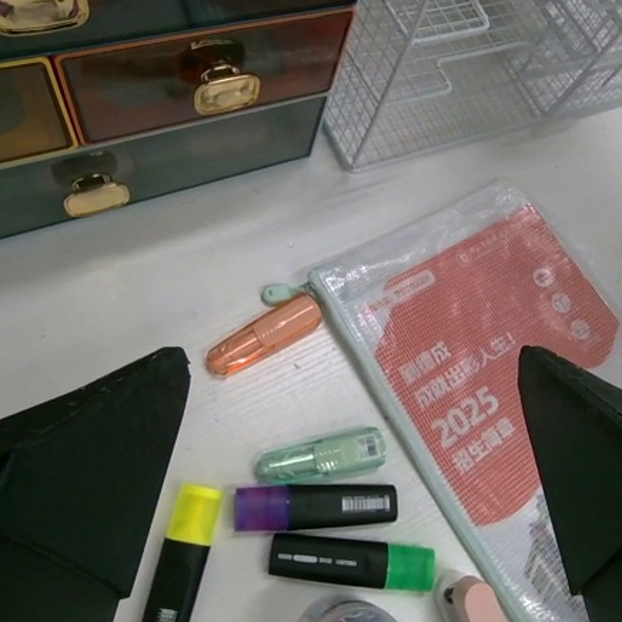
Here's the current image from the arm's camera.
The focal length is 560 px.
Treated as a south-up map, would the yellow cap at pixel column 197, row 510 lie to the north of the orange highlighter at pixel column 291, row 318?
yes
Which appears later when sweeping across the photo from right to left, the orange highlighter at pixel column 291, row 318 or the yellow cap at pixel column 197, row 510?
the yellow cap
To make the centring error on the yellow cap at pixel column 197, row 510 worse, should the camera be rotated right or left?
right
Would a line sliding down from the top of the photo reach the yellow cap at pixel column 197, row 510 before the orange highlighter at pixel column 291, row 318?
no
